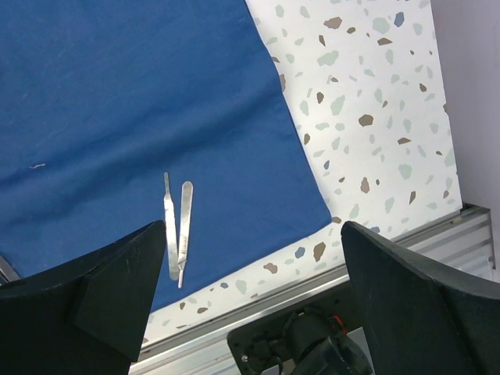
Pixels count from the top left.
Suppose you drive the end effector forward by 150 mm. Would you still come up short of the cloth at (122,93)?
Yes
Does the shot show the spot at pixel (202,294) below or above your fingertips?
Below
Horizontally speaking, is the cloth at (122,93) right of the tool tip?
No
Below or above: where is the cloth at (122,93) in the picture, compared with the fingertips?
Above
